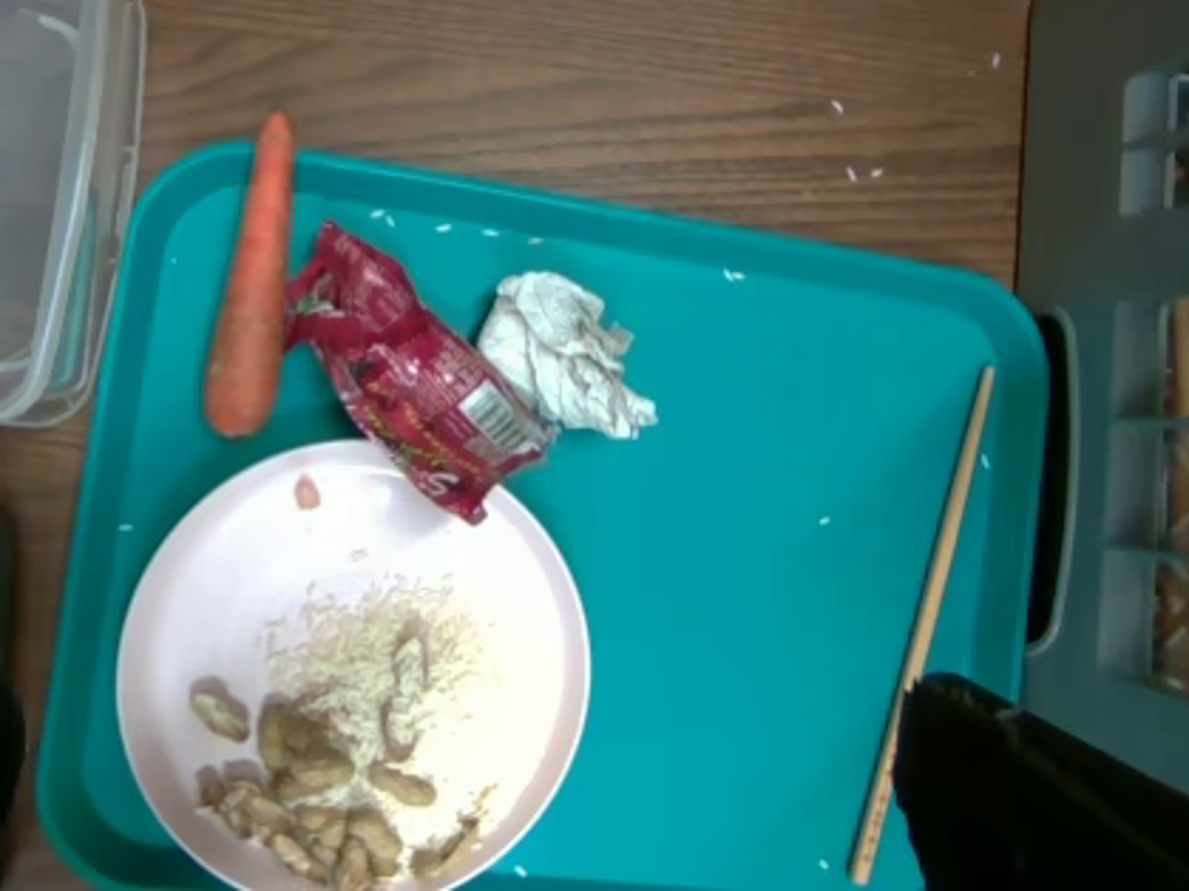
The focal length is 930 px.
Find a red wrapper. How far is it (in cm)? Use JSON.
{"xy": [432, 404], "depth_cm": 37.2}
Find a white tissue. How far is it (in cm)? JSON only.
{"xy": [551, 350], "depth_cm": 36.4}
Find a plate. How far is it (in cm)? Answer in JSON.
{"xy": [262, 554], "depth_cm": 37.5}
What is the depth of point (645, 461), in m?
0.405
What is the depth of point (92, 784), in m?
0.364
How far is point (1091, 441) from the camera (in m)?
0.391
